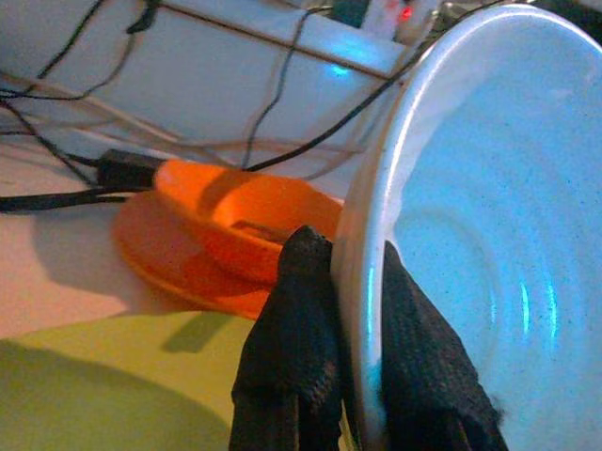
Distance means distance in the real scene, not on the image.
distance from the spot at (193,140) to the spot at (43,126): 0.167 m
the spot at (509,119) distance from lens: 0.131 m
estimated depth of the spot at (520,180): 0.148 m
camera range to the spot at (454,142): 0.130 m
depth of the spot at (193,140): 0.456 m
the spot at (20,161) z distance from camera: 0.397 m
